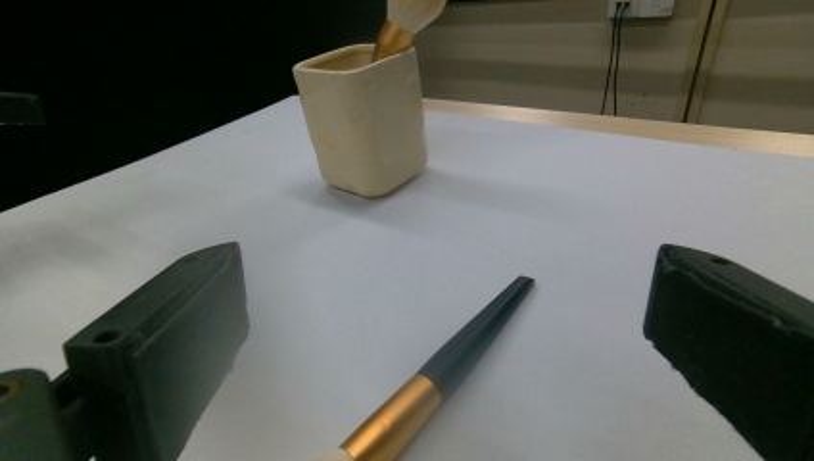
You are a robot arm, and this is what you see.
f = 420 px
Is a gripper opening of 20 cm wide enough to fit around the cream square cup? Answer yes or no.
Answer: Yes
How far should the cream square cup at pixel (359, 97) move left/right, up/down and forward/back, in the camera's frame, to reach where the makeup brush at pixel (377, 442) is? (in centimetres) No need to be exact.
Answer: Right by 2 cm, down by 18 cm, back by 14 cm
